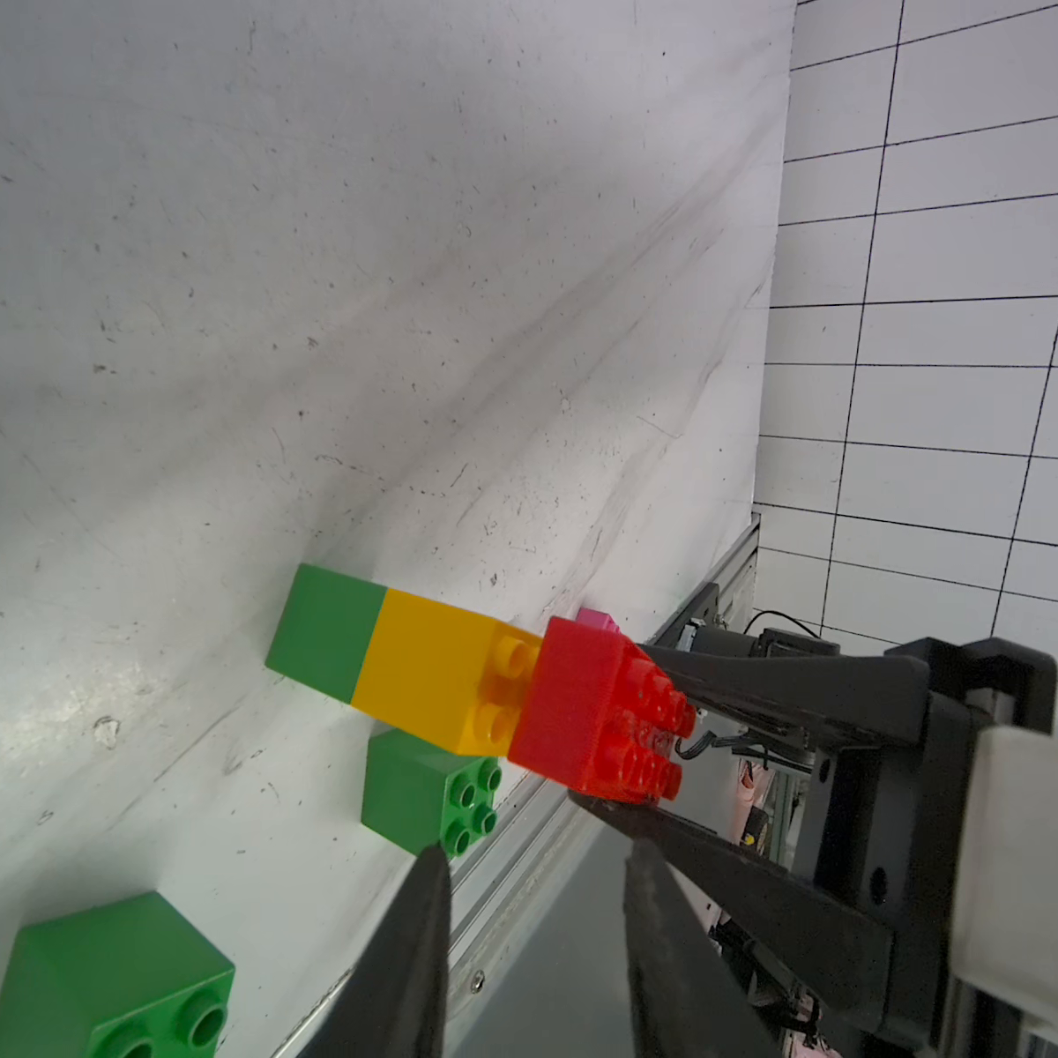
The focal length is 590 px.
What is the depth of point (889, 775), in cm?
15.1
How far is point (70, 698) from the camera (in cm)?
13.7
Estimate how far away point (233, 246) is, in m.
0.15
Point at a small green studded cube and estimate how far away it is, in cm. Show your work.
Location: (118, 982)
Edges: (5, 975), (233, 975)
Apparent size = 233 - 5 = 228 px
Real size ~ 4.9 cm
Distance from the camera = focal length * real size / apparent size = 590 * 4.9 / 228 = 12.7 cm
